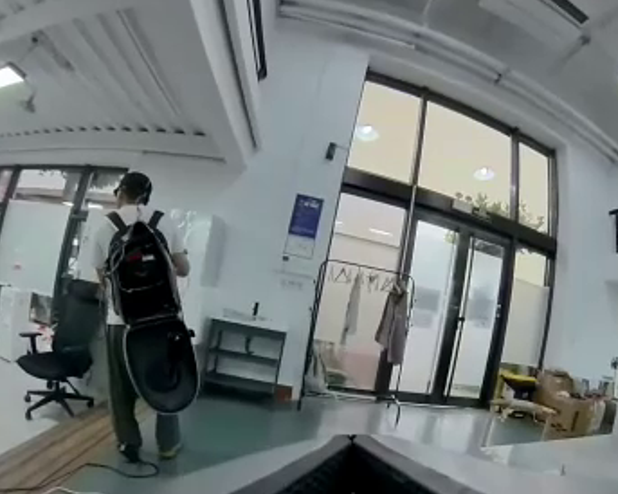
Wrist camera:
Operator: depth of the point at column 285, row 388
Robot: Approx. 2507 mm.
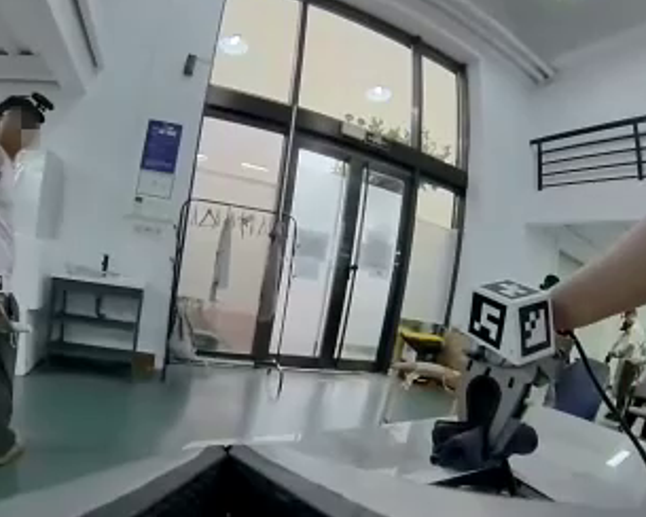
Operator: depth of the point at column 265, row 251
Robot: Approx. 3041 mm.
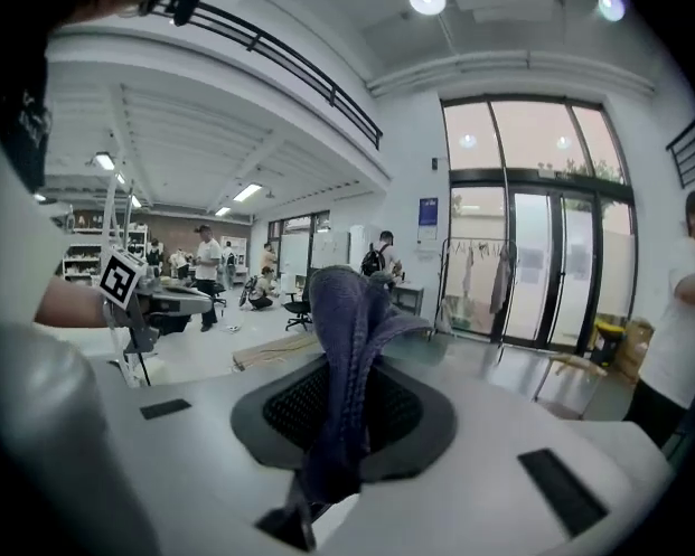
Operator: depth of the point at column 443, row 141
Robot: Approx. 2092 mm.
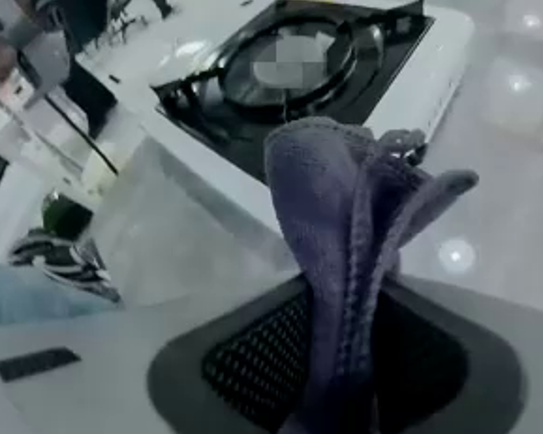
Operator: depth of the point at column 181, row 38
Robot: Approx. 2721 mm.
